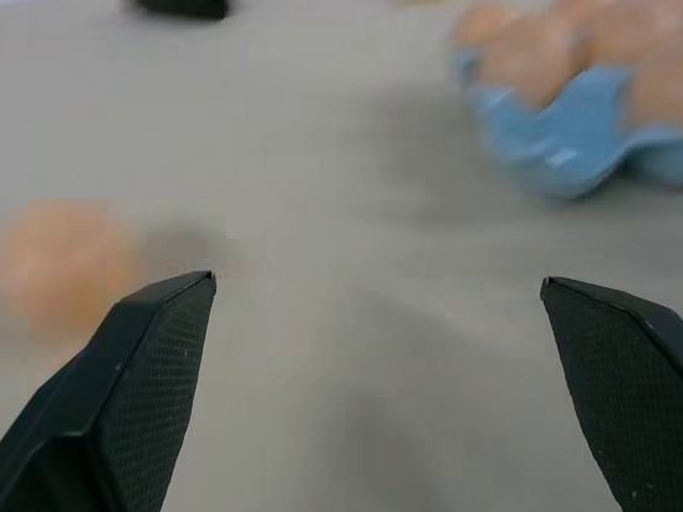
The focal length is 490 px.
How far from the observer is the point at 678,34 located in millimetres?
182

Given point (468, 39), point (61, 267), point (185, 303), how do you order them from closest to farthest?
point (185, 303) → point (61, 267) → point (468, 39)

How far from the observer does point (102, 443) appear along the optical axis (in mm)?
57

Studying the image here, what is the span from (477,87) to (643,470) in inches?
7.00

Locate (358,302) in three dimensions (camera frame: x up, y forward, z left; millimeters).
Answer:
(-13, 140, -5)

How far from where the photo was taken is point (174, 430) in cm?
7.7

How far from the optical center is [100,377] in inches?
2.44

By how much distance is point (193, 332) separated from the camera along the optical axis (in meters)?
0.09

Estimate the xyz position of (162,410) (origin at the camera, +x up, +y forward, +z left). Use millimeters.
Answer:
(-23, 72, 27)

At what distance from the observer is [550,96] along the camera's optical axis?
19.6 centimetres

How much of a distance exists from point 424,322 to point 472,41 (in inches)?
6.37

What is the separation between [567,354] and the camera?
9.0cm

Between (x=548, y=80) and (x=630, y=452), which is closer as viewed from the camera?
(x=630, y=452)

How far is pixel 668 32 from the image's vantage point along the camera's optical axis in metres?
0.18

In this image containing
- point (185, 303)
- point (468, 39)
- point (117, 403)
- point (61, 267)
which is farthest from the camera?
point (468, 39)

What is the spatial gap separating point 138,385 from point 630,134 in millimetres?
173

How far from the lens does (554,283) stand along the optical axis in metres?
0.10

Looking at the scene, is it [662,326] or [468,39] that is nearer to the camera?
[662,326]

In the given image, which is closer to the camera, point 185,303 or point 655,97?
point 185,303

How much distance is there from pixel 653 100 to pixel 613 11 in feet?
0.17

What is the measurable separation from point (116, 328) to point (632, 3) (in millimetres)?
223

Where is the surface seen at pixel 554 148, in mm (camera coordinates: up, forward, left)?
(40, 179, -78)
